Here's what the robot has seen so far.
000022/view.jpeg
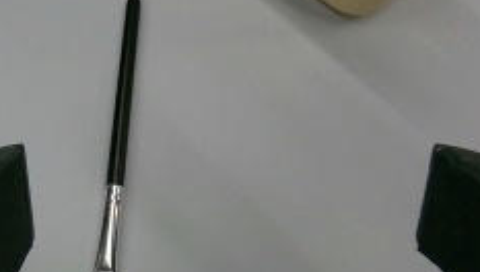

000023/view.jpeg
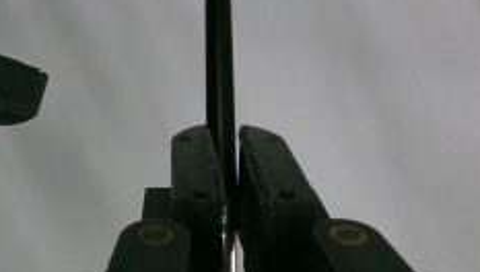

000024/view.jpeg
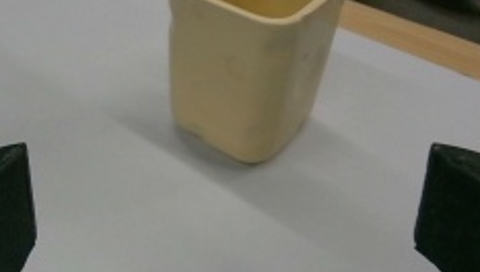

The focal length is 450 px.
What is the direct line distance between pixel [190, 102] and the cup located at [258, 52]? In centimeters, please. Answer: Approximately 7.1 centimeters.
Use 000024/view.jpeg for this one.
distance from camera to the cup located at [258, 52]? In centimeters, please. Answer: It's about 23.0 centimeters away.
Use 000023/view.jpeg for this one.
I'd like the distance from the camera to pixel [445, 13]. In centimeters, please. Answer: Pixel [445, 13] sits about 22.5 centimeters away.
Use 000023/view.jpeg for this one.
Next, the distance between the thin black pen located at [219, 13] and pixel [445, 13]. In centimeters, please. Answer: My estimate is 16.5 centimeters.
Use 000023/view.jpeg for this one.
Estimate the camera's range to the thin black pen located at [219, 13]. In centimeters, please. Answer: Close to 9.8 centimeters.
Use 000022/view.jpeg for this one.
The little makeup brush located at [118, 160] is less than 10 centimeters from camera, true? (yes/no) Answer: no
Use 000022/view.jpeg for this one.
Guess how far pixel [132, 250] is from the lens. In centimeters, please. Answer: Estimated at 17.3 centimeters.
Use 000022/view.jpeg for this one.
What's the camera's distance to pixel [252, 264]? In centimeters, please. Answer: Estimated at 18.2 centimeters.
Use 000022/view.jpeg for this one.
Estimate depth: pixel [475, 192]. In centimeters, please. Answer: The camera is 8.5 centimeters from pixel [475, 192].
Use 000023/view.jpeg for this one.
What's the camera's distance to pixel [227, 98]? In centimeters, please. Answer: Roughly 9.3 centimeters from the viewpoint.
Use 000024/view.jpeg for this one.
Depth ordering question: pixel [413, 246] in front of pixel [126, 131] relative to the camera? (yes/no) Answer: yes
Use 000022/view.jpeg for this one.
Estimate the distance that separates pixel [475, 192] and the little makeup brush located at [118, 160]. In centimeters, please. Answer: Roughly 13.6 centimeters.
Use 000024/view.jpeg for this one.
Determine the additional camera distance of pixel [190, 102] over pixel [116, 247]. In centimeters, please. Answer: My estimate is 4.1 centimeters.
